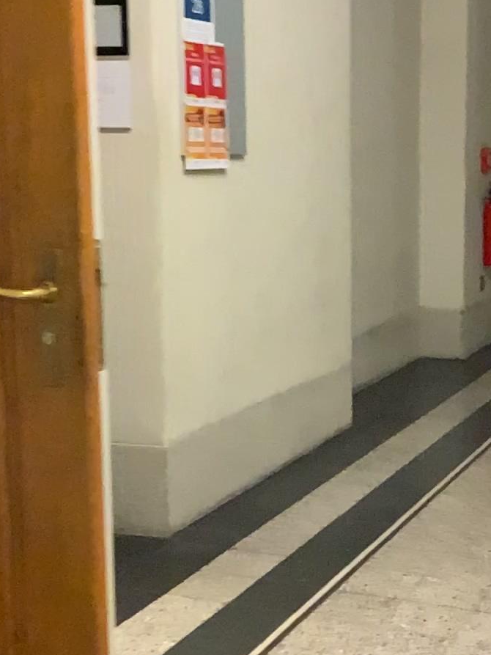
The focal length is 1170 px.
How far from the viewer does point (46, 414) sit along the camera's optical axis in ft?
6.75

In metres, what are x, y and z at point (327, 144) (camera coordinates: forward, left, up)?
(4.91, -0.34, 0.77)

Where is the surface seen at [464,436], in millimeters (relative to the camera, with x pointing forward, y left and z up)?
(4935, -933, -463)

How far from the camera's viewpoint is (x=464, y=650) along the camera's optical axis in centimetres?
290

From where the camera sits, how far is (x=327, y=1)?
4801 millimetres

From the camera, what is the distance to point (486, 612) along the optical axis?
3143mm

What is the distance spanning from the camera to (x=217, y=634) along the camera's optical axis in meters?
3.05

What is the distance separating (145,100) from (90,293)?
1.67 m

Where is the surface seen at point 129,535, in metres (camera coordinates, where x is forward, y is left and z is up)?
(3.74, 0.37, -0.66)

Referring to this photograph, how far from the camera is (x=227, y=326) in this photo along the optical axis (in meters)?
4.17

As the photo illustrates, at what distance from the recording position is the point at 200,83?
3.87 meters

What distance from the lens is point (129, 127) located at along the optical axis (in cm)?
352

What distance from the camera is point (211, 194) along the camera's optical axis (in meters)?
3.99
